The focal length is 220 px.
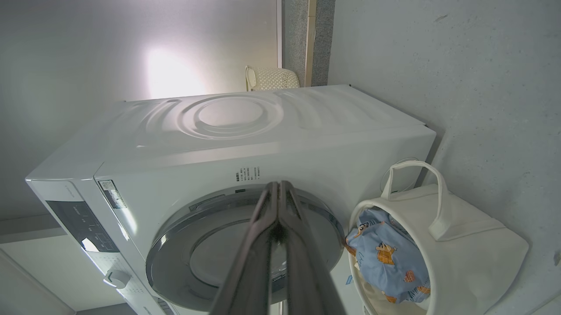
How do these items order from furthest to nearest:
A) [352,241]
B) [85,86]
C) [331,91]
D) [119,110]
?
[85,86] > [331,91] > [119,110] > [352,241]

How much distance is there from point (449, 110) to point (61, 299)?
226.5 centimetres

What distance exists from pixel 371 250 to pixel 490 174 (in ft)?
0.90

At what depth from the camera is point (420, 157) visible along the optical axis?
513 mm

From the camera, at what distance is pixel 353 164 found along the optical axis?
1.579ft

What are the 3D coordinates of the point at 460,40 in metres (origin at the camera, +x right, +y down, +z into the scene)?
(0.386, -0.247, 0.439)

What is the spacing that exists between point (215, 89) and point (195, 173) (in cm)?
99.3

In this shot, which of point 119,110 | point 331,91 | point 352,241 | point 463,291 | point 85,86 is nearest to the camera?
point 463,291

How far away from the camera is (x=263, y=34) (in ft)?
3.97

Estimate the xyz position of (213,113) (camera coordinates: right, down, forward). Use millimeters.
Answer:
(-174, -117, 580)

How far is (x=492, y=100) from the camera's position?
1.282 feet

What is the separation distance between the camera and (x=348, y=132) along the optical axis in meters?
0.50

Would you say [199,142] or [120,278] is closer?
[199,142]

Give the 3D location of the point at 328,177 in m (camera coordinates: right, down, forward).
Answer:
(0.113, 0.047, 0.486)

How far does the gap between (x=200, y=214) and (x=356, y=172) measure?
350mm

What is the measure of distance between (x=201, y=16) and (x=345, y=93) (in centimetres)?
86.7

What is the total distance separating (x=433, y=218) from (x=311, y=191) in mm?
236

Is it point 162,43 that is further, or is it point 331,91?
point 162,43

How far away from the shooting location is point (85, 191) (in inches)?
15.13

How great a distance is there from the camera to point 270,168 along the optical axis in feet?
1.45

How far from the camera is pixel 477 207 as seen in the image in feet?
1.44

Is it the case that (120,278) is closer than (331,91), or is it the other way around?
(120,278)

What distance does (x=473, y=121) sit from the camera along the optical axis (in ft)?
1.42
